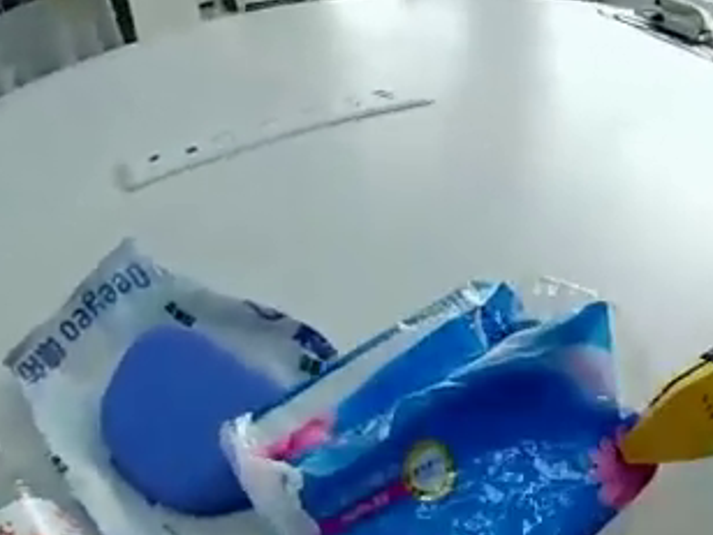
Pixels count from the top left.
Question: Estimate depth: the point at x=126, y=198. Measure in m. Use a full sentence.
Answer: The estimated depth of the point at x=126, y=198 from the camera is 0.350 m.

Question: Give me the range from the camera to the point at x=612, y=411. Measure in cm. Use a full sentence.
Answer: The z-distance from the camera to the point at x=612, y=411 is 15.5 cm.

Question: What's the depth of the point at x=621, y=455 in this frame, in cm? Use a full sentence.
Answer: Looking through the camera, the point at x=621, y=455 is about 14.7 cm away.

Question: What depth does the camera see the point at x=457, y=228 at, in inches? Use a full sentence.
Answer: The camera sees the point at x=457, y=228 at a depth of 12.2 in.

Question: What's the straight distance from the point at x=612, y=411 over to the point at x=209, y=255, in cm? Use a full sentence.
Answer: Measured point to point, the point at x=612, y=411 and the point at x=209, y=255 are 23.4 cm apart.

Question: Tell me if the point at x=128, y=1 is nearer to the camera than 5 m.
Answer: yes

